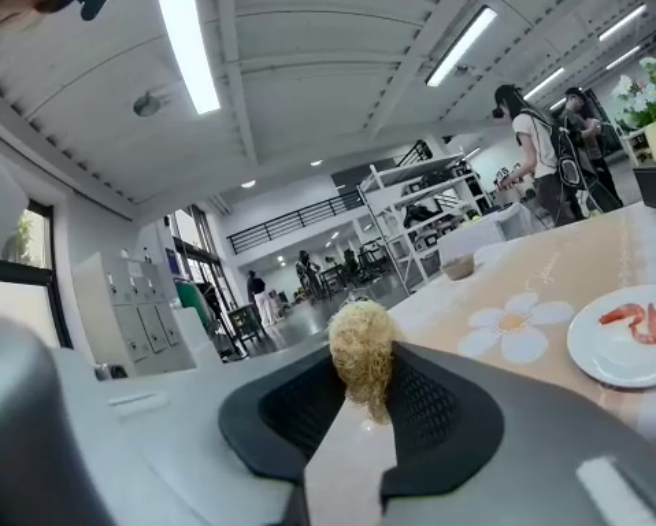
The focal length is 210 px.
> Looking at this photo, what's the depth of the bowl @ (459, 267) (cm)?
That's 51 cm.
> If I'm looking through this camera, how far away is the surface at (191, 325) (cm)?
It's roughly 232 cm from the lens.
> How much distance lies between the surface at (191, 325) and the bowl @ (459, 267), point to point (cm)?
Around 282 cm.
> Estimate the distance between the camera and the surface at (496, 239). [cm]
I'd say 140 cm.
